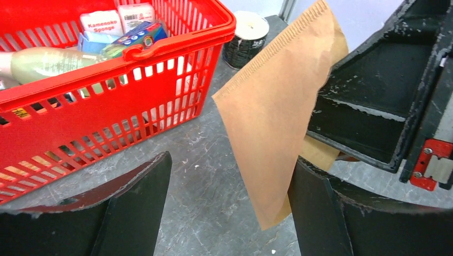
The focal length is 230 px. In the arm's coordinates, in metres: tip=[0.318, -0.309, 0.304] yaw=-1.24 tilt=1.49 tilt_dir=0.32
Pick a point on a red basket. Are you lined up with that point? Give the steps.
Red basket: at (57, 138)
Going straight down, the gripper lands at: (206, 238)
Offset right in the picture ~ -0.210 m
Offset up in the picture ~ 0.093 m
Picture right, in the arm's axes = (cos(yaw), sin(yaw)) = (cos(-1.24), sin(-1.24)) = (0.325, -0.946)
Picture up, in the arm's axes = (-sin(yaw), cos(yaw)) = (0.946, 0.325)
Move = offset right * picture right + offset up * picture up = -0.210 * (0.325, -0.946) + 0.093 * (0.946, 0.325) = (0.020, 0.229) m
Goal = tip + move = (0.318, -0.309) + (0.020, 0.229) = (0.338, -0.080) m
Length of the move = sqrt(0.020**2 + 0.229**2) = 0.230 m
Lined up (within 0.02 m)? 0.230 >= 0.02, so no
